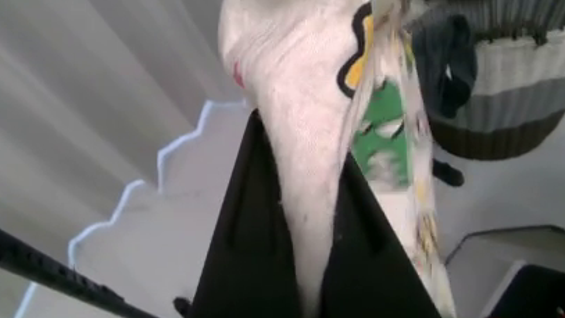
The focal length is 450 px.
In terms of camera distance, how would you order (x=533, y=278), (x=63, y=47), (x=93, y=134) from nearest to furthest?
(x=533, y=278) < (x=63, y=47) < (x=93, y=134)

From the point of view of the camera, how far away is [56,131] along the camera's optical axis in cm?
119.6

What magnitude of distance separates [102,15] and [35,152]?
412 mm

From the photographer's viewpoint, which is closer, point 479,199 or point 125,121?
point 479,199

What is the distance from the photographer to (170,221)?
55.26 inches

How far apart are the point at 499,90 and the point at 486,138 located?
194 mm

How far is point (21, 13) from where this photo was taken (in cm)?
98.5

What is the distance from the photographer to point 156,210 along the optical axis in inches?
56.63

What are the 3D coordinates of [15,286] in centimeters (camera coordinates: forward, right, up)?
(135.0, -82.1, -39.5)

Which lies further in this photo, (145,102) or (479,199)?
(145,102)

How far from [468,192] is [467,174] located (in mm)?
52

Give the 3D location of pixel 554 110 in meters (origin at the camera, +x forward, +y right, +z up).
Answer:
(1.050, 0.611, 0.111)

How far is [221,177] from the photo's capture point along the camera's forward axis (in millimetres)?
1433

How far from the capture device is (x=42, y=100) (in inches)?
43.86

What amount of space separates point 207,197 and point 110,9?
62.7 centimetres

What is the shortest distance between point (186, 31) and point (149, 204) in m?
0.57

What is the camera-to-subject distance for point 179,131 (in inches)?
60.00

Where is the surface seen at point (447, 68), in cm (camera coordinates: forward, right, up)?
(85.1, 30.7, 16.9)

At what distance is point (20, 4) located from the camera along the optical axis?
97.7 centimetres

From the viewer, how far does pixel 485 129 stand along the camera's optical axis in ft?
3.54

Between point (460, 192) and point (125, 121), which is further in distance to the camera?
point (125, 121)

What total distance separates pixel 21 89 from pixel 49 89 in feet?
0.21

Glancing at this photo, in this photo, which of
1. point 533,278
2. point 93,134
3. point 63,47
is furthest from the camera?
point 93,134
